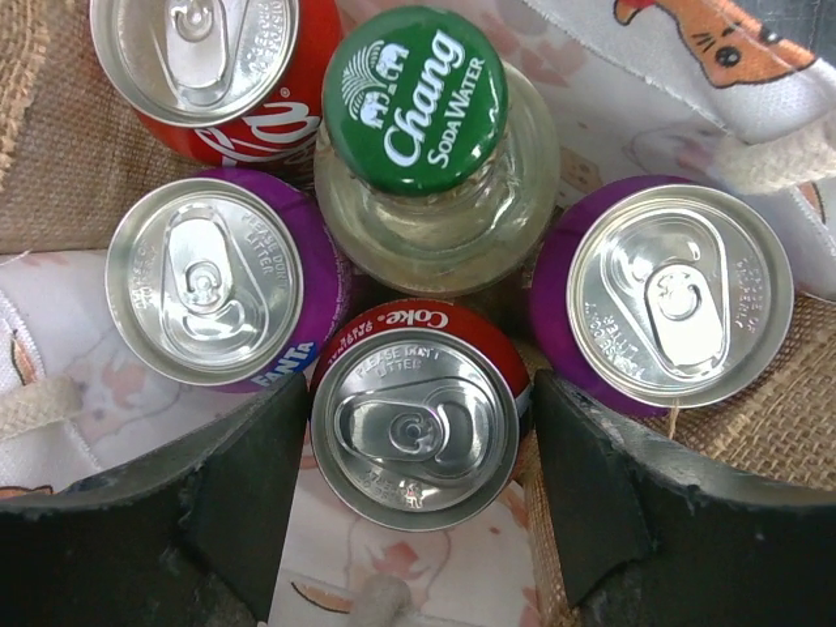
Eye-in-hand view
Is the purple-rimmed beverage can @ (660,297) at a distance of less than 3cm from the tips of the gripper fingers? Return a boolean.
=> False
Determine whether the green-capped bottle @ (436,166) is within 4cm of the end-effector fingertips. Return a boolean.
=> False
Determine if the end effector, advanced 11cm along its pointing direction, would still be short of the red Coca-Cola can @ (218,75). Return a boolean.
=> False
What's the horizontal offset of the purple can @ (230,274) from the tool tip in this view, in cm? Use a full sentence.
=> The lateral shift required before the jaws line up with the purple can @ (230,274) is 4.7cm to the left.
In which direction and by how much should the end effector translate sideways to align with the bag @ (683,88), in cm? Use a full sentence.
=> Laterally, the bag @ (683,88) lies away from the gripper tips by 5.5cm to the right.
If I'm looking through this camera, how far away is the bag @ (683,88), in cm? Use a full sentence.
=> The distance from the camera to the bag @ (683,88) is 10.2cm.
